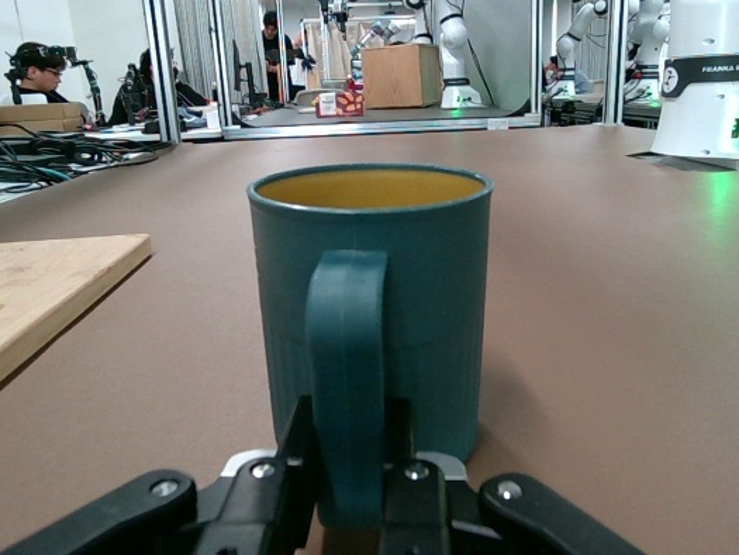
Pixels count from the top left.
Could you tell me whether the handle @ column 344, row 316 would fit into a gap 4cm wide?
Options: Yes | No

Yes

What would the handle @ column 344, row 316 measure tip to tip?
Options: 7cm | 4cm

7cm

